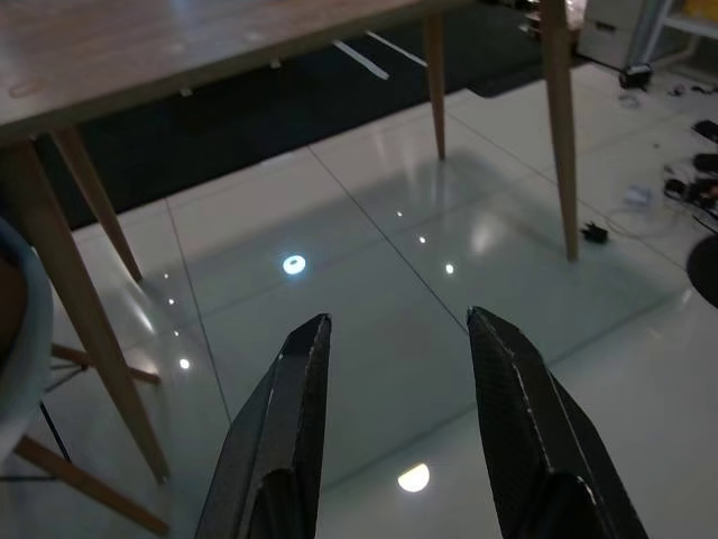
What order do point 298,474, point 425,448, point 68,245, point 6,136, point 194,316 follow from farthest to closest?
point 194,316, point 425,448, point 68,245, point 6,136, point 298,474

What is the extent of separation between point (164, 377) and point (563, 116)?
3.248 ft

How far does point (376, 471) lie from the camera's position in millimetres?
813

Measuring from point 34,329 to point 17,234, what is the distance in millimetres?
154

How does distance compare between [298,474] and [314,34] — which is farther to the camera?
[314,34]

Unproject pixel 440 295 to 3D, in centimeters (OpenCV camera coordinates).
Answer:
(17.8, 6.8, 107.2)

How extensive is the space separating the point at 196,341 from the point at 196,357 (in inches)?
1.85

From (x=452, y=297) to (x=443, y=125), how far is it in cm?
58.5

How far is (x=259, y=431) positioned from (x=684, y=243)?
129.6 cm

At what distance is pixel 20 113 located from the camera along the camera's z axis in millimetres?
429

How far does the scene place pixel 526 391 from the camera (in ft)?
0.250

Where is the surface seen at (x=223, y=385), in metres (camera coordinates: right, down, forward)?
(-0.298, 0.253, 0.969)

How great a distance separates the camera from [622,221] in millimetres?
1177

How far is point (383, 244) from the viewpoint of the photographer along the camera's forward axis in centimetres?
122.4

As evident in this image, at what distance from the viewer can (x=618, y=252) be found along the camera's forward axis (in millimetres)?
1105

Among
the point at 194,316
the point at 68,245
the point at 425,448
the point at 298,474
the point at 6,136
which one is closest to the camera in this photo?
the point at 298,474

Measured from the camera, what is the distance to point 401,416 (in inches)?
34.50

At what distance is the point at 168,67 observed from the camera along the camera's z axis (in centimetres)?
46.7

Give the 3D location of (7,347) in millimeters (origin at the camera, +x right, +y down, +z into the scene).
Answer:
(-453, 103, 576)

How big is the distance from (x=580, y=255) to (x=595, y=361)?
1.009 feet

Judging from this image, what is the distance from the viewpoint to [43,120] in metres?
0.435

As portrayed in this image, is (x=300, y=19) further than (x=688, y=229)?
No

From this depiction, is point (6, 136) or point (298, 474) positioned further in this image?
point (6, 136)
